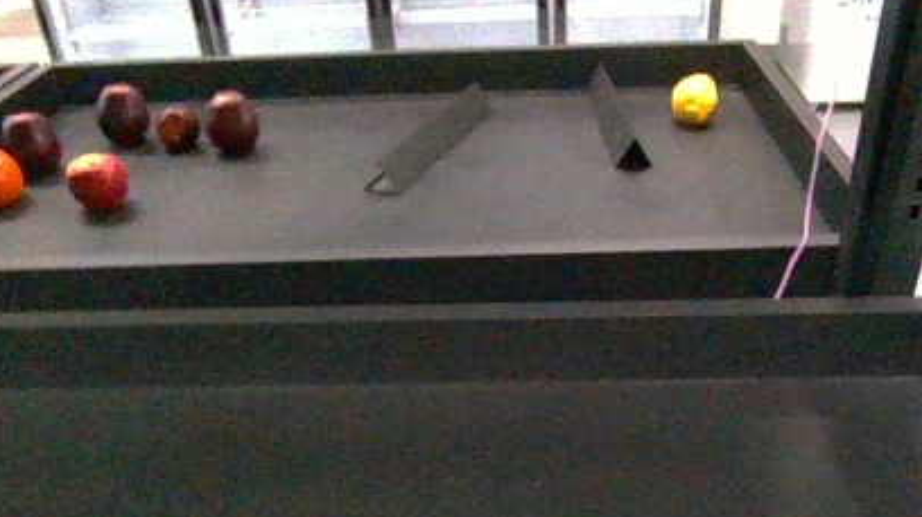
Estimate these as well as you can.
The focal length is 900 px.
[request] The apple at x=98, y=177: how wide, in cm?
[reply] 7.3 cm
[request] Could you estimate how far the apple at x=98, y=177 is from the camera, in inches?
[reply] 44.3 in
